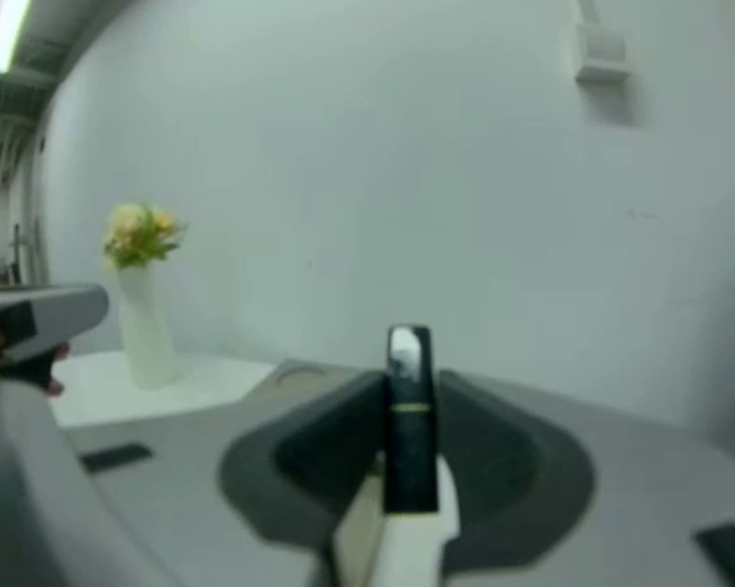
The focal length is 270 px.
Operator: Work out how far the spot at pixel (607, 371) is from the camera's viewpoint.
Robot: 35.6 cm.
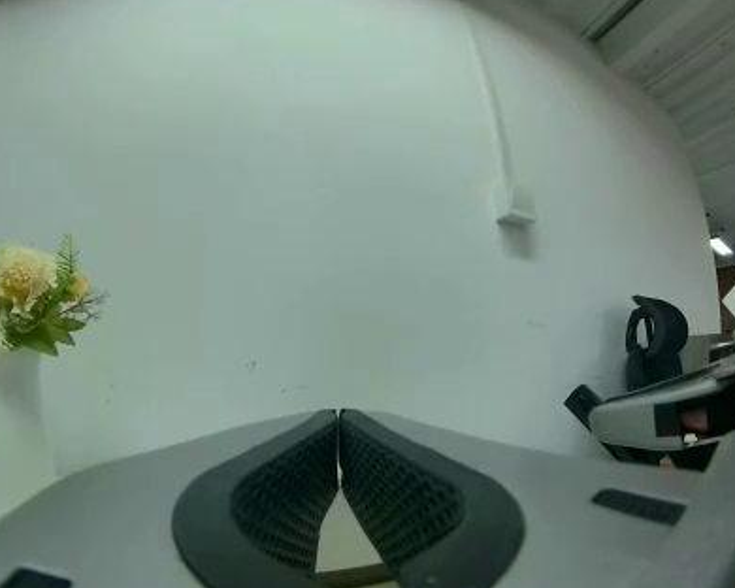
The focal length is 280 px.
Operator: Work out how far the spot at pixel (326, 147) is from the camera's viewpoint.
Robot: 50.3 cm.
